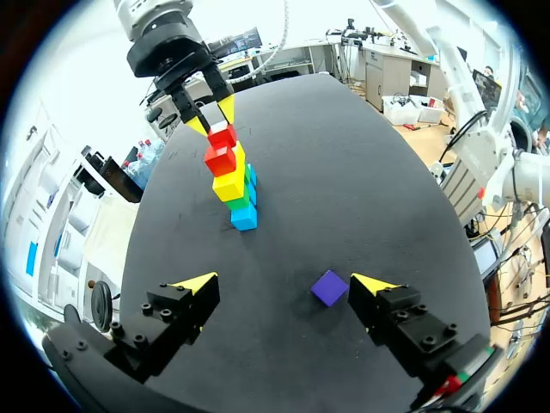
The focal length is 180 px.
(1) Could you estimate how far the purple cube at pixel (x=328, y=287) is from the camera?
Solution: 176 millimeters
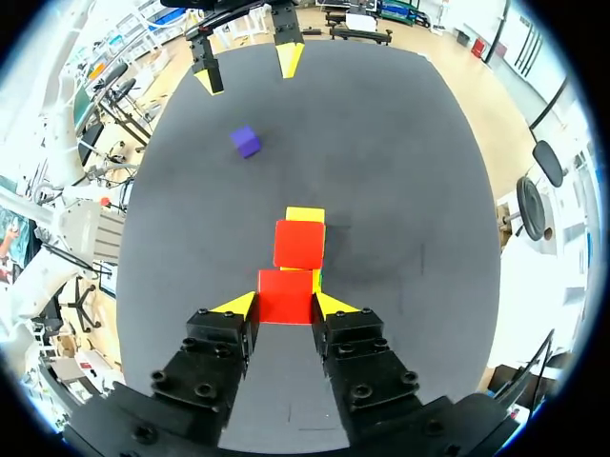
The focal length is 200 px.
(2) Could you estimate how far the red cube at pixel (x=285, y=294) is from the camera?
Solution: 102 millimeters
